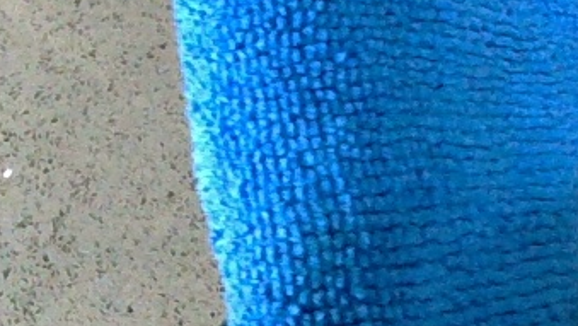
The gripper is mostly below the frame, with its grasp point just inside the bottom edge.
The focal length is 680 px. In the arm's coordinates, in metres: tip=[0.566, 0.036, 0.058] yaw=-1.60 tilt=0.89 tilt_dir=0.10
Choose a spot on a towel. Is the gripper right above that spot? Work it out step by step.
Towel: pixel (454, 104)
Where the gripper would land: (427, 322)
Error right in the image ≈ 0.005 m
Error up in the image ≈ 0.023 m
Image right, in the arm's axes = (cos(yaw), sin(yaw)) = (cos(-1.60), sin(-1.60)) = (-0.029, -1.000)
Image up, in the arm's axes = (-sin(yaw), cos(yaw)) = (1.000, -0.029)
Move = error right * image right + error up * image up = 0.005 * (-0.029, -1.000) + 0.023 * (1.000, -0.029) = (0.023, -0.006) m
New position = tip + move = (0.566, 0.036) + (0.023, -0.006) = (0.589, 0.030) m
Distance to move = sqrt(0.023^2 + (-0.006)^2) = 0.024 m
Lined up (within 0.02 m)? 0.024 >= 0.02, so no
